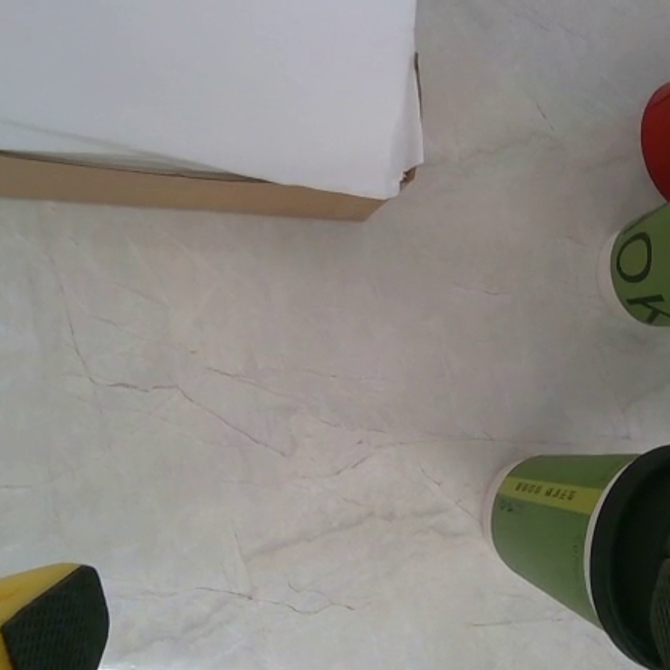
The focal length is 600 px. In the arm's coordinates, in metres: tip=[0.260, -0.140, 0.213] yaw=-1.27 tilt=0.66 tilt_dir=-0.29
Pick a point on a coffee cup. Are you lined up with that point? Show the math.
Coffee cup: at (554, 527)
Going straight down, the gripper lands at: (205, 480)
Offset right in the image ≈ 0.133 m
Offset up in the image ≈ -0.019 m
Image right, in the arm's axes = (cos(yaw), sin(yaw)) = (cos(-1.27), sin(-1.27)) = (0.296, -0.955)
Image up, in the arm's axes = (-sin(yaw), cos(yaw)) = (0.955, 0.296)
Move = offset right * image right + offset up * image up = 0.133 * (0.296, -0.955) + (-0.019) * (0.955, 0.296) = (0.021, -0.133) m
New position = tip + move = (0.260, -0.140) + (0.021, -0.133) = (0.281, -0.273) m
Length of the move = sqrt(0.021^2 + (-0.133)^2) = 0.135 m
Lined up (within 0.02 m)? 0.135 >= 0.02, so no
